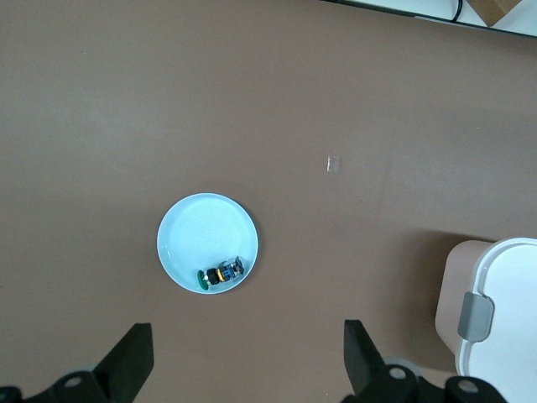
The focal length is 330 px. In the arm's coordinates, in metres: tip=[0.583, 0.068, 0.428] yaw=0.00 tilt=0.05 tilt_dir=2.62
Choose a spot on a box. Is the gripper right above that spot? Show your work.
Box: pixel (499, 311)
Where the gripper would land: (276, 223)
Offset right in the image ≈ 0.308 m
Offset up in the image ≈ -0.105 m
Image right, in the arm's axes = (cos(yaw), sin(yaw)) = (cos(0.00), sin(0.00)) = (1.000, 0.000)
Image up, in the arm's axes = (-sin(yaw), cos(yaw)) = (0.000, 1.000)
Move = offset right × image right + offset up × image up = 0.308 × (1.000, 0.000) + (-0.105) × (0.000, 1.000) = (0.308, -0.105) m
Goal = tip + move = (0.583, 0.068) + (0.308, -0.105) = (0.891, -0.037) m
Length of the move = √(0.308² + (-0.105)²) = 0.325 m
Lined up (within 0.02 m)? 0.325 ≥ 0.02, so no
